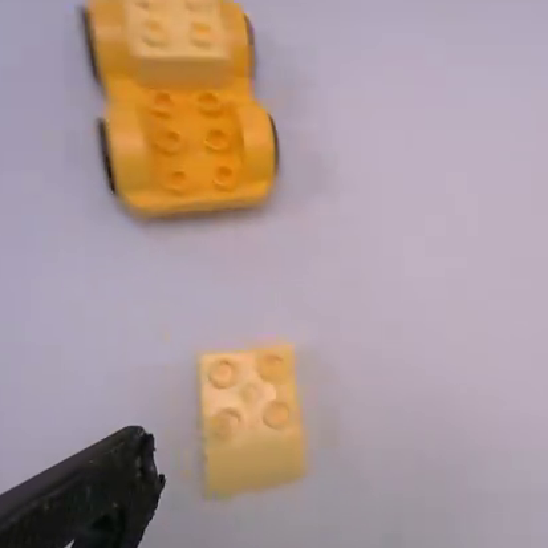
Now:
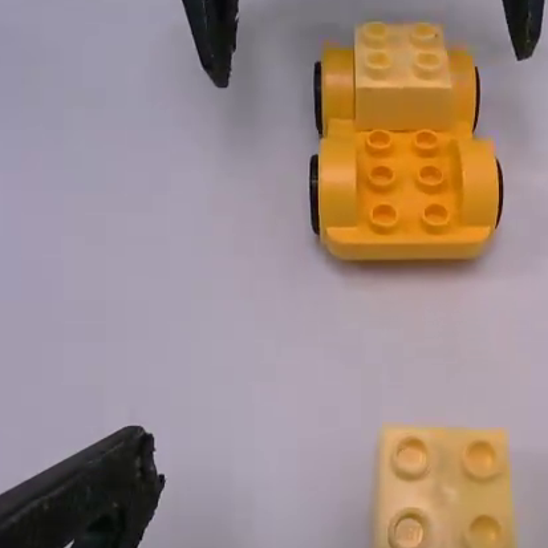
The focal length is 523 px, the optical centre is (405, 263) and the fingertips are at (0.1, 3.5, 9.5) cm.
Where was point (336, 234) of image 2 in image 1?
[135, 199]
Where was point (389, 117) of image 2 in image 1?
[170, 80]
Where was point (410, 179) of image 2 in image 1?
[197, 143]
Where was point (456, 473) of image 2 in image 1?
[256, 378]
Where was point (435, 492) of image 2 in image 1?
[242, 393]
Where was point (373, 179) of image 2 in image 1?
[162, 144]
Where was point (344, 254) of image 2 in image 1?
[144, 214]
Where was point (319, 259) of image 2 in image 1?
[118, 214]
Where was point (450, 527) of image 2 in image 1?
[254, 414]
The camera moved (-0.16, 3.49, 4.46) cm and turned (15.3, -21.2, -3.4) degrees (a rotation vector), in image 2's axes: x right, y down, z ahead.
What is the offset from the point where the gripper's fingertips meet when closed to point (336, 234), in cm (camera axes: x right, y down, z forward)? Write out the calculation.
Match in image 1: (135, 199)
Lens distortion: small
With the camera's turn undone = (135, 199) rotated by (-15.3, 21.2, 3.4) degrees = (350, 331)
Shift in y = 331 - 234 = 97 px
Pixels from centre = 331 - 263 = 68 px
Depth = (focal length * move down - pixels from centre * move ahead) / shift = (523 * 3.49 - 68 * 4.46) / 97 = (1825.27 - 303.28) / 97 = 1521.99 / 97 = 15.7 cm
Right of the camera = (x - centre x) * depth / focal length = (336 - 405) * 15.7 / 523 = -2.1 cm
Down from the camera = (y - centre y) * depth / focal length = (234 - 263) * 15.7 / 523 = -0.9 cm
From the fingertips = (right, down, depth) - fingertips = (-2.1, -0.9, 15.7) - (0.1, 3.5, 9.5) = (-2.2, -4.4, 6.2) cm
Between the fingers? no
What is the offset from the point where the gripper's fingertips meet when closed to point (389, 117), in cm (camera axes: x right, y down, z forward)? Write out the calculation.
Match in image 1: (170, 80)
Lens distortion: small
With the camera's turn undone = (170, 80) rotated by (-15.3, 21.2, 3.4) degrees = (390, 230)
Shift in y = 230 - 117 = 113 px
Pixels from centre = 230 - 263 = -33 px
Depth = (focal length * move down - pixels from centre * move ahead) / shift = (523 * 3.49 - (-33) * 4.46) / 113 = (1825.27 - (-147.18)) / 113 = 1972.45 / 113 = 17.5 cm
Right of the camera = (x - centre x) * depth / focal length = (389 - 405) * 17.5 / 523 = -0.5 cm
Down from the camera = (y - centre y) * depth / focal length = (117 - 263) * 17.5 / 523 = -4.9 cm
From the fingertips = (right, down, depth) - fingertips = (-0.5, -4.9, 17.5) - (0.1, 3.5, 9.5) = (-0.6, -8.4, 8.0) cm
Between the fingers? no
